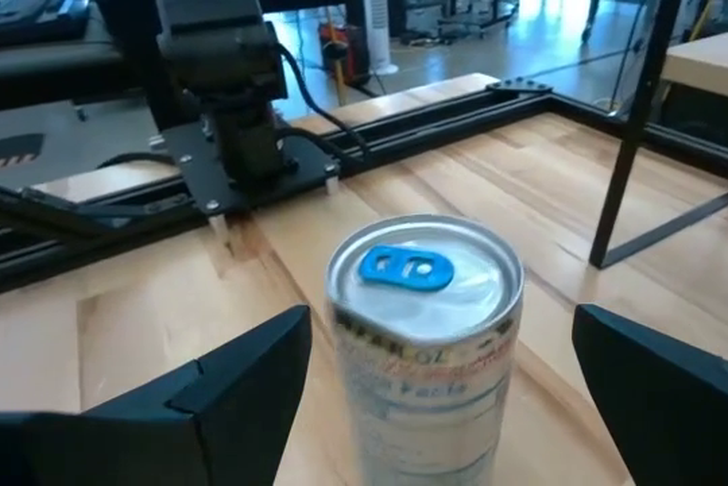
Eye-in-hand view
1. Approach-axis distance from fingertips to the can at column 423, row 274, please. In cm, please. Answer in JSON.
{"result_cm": 1.0}
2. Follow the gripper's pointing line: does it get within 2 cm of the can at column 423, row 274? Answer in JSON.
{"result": true}
